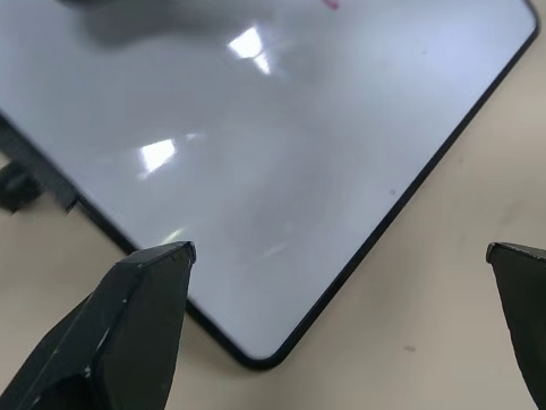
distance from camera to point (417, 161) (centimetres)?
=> Its depth is about 19.6 centimetres.
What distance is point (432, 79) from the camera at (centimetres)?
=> It's roughly 21.2 centimetres from the lens.
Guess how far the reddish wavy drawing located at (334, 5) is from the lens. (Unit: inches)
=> The reddish wavy drawing located at (334, 5) sits about 7.6 inches away.
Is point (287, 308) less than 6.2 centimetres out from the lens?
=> No
